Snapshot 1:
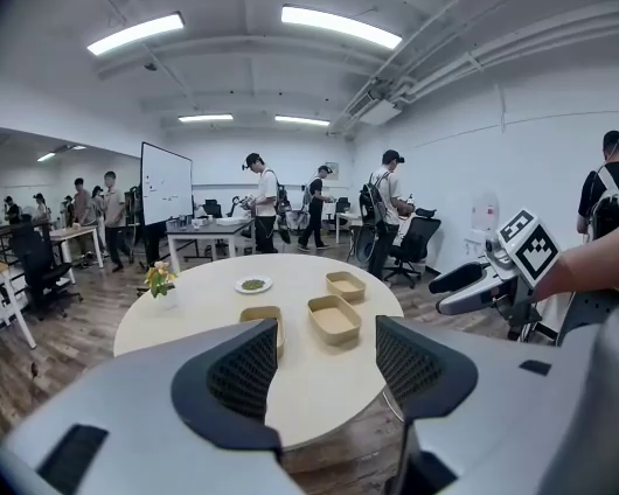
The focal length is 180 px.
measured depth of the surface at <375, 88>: 2.33 metres.
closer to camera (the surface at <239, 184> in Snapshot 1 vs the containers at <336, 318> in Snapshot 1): The containers at <336, 318> in Snapshot 1.
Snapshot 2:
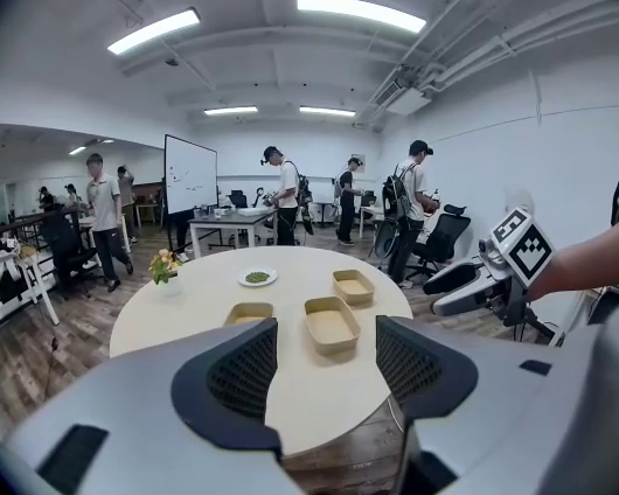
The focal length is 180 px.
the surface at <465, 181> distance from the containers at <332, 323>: 2.80 metres.
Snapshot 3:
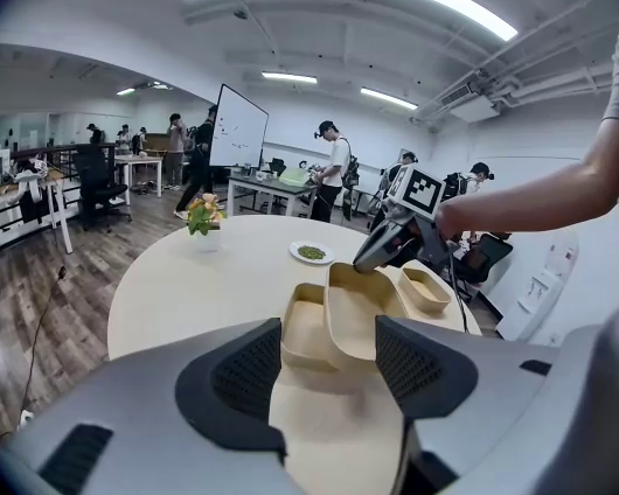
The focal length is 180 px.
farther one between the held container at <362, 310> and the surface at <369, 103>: The surface at <369, 103>.
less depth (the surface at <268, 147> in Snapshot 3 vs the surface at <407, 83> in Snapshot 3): The surface at <407, 83> in Snapshot 3.
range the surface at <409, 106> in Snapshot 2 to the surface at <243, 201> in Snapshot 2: 4.30 metres.
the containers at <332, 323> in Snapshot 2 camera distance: 0.47 metres.
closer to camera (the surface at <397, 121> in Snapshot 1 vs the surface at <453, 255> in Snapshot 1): The surface at <453, 255> in Snapshot 1.
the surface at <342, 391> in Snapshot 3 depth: 0.22 metres.
